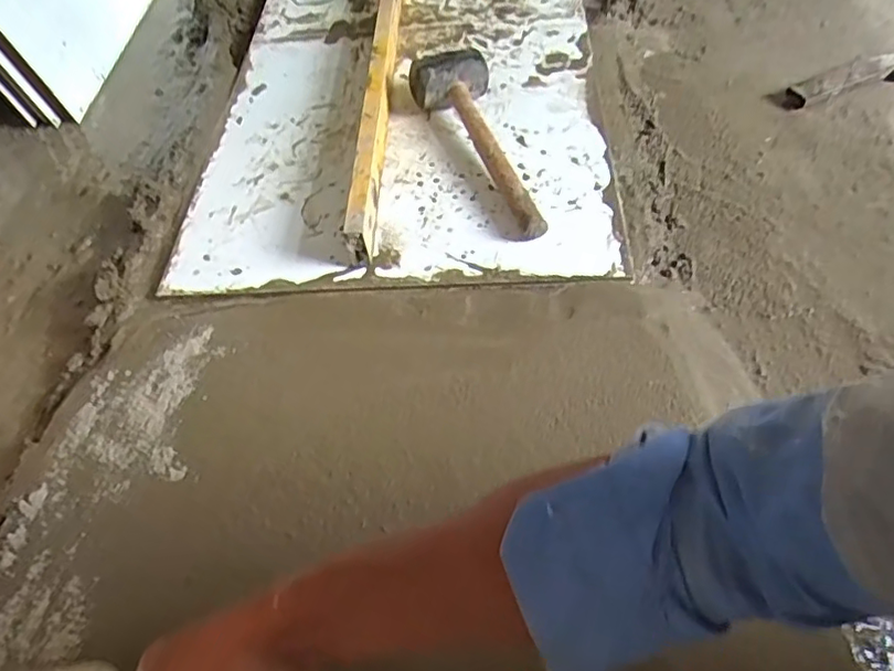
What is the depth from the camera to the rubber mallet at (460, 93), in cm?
71.8
